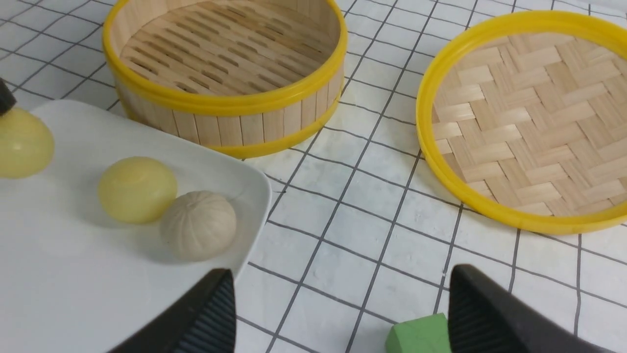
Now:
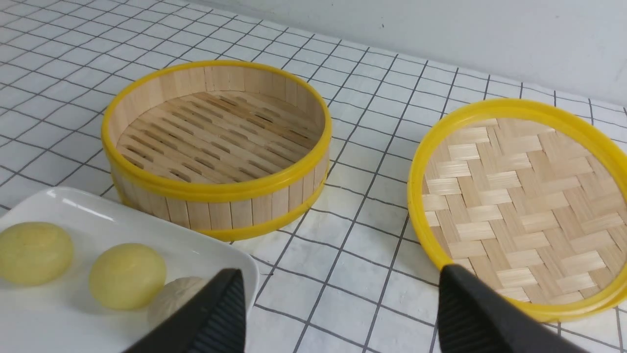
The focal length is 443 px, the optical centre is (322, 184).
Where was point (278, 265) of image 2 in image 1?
[291, 183]
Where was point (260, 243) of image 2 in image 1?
[272, 161]
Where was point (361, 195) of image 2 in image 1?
[377, 113]
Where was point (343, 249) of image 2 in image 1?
[357, 168]
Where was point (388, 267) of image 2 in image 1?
[404, 187]
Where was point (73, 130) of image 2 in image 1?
[74, 43]
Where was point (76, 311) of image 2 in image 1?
[87, 223]
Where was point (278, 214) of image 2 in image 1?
[290, 131]
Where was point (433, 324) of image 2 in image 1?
[448, 242]
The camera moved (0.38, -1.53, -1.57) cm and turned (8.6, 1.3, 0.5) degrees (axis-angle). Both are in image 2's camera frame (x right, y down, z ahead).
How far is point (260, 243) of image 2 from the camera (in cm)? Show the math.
Match in image 1: (272, 161)
Lens distortion: small
Without the rotation = (272, 161) rotated by (-8.6, -1.3, -0.5) degrees = (262, 228)
Parallax in y = 228 − 243 = -15 px
Pixels from centre = 228 − 184 = 44 px
Depth = (focal length × move down − pixels from centre × move ahead) ÷ parallax = (443 × (-1.53) − 44 × (-1.57)) ÷ (-15) = (-677.79 − (-69.08)) ÷ (-15) = -608.71 ÷ (-15) = 40.6 cm
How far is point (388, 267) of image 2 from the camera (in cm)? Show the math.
Match in image 1: (404, 187)
Lens distortion: small
Without the rotation = (404, 187) rotated by (-8.6, -1.3, -0.5) degrees = (395, 253)
Parallax in y = 253 − 267 = -14 px
Pixels from centre = 253 − 184 = 69 px
Depth = (focal length × move down − pixels from centre × move ahead) ÷ parallax = (443 × (-1.53) − 69 × (-1.57)) ÷ (-14) = (-677.79 − (-108.33)) ÷ (-14) = -569.46 ÷ (-14) = 40.7 cm
